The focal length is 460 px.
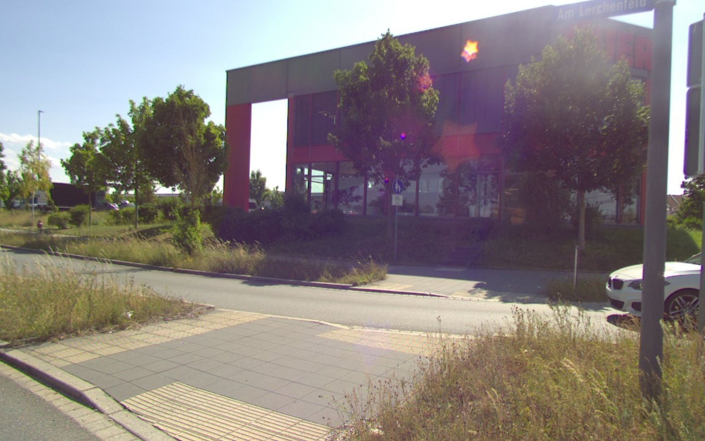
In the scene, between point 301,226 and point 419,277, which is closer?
point 419,277

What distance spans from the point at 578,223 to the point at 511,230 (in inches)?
112

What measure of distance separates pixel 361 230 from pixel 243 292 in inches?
546

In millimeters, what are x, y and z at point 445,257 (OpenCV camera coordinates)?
(3560, 1356, 17650)

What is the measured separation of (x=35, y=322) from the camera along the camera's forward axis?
234 inches

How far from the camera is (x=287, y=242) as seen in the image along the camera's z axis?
22.8 m

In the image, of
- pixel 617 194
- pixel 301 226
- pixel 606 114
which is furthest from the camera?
pixel 617 194

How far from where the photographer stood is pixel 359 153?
2129cm

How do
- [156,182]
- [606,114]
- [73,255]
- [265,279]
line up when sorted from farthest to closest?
[156,182], [73,255], [606,114], [265,279]

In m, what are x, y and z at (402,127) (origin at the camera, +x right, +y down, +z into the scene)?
(2.04, -3.68, 18.92)

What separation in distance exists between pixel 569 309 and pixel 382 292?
164 inches

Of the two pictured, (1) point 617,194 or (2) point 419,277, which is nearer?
(2) point 419,277

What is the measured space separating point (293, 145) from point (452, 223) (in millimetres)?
13773

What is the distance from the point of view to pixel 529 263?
16.4 metres

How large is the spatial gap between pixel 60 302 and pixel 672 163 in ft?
24.3

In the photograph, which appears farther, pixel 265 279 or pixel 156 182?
pixel 156 182

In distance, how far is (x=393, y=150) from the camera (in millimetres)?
18692

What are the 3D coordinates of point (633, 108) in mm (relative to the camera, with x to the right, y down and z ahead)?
(9586, -3707, 15602)

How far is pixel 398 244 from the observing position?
19879 millimetres

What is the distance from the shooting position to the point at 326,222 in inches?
885

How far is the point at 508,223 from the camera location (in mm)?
24000

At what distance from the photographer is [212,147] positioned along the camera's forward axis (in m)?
25.9

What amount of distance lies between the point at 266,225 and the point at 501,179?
1592cm
